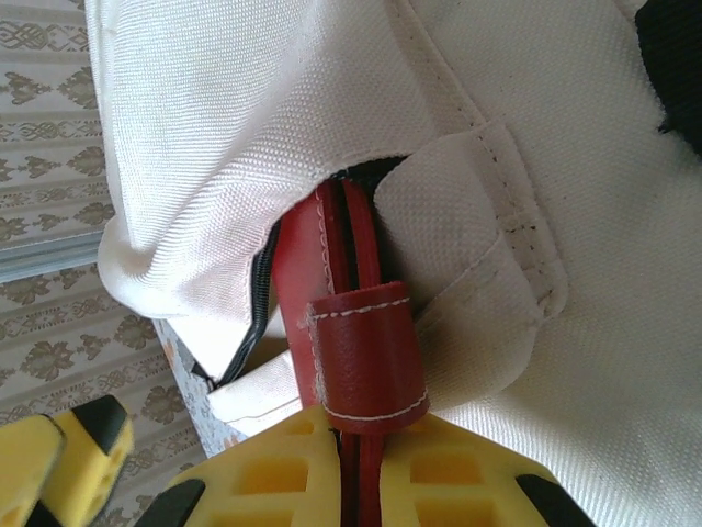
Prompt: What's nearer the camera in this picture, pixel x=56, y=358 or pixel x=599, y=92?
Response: Pixel x=599, y=92

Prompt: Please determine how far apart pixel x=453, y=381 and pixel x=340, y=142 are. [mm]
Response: ~54 mm

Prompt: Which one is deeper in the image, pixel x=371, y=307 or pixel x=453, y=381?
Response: Pixel x=453, y=381

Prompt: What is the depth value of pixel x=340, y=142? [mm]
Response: ~77 mm

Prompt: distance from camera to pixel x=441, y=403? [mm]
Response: ~94 mm

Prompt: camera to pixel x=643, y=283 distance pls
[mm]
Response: ~81 mm

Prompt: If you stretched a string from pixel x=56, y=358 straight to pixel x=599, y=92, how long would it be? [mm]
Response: ~839 mm

